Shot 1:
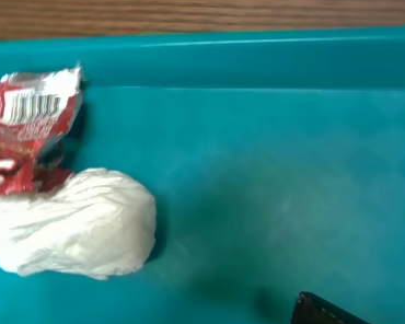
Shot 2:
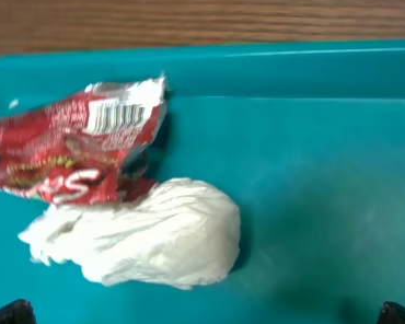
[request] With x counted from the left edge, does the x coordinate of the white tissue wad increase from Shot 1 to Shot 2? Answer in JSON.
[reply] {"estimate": "yes"}
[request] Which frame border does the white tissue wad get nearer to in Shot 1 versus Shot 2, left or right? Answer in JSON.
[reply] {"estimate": "left"}
